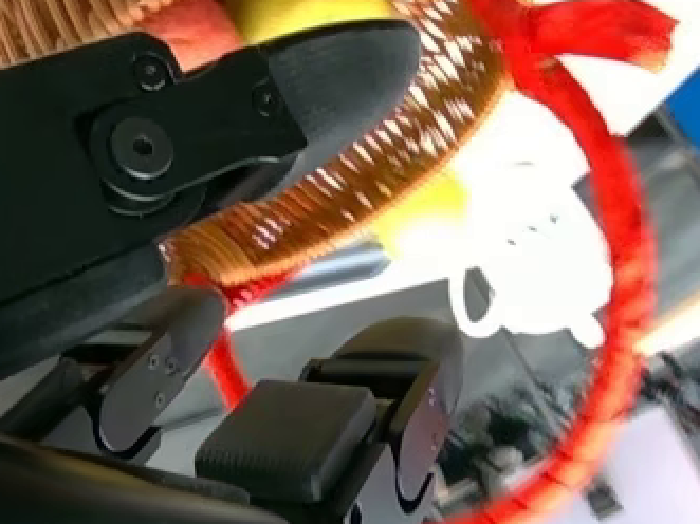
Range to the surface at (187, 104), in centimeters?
8.6 centimeters
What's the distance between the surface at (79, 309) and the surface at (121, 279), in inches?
0.2 inches
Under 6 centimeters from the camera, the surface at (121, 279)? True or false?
false
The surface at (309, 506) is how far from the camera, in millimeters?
113 millimeters
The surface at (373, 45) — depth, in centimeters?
10.6 centimeters
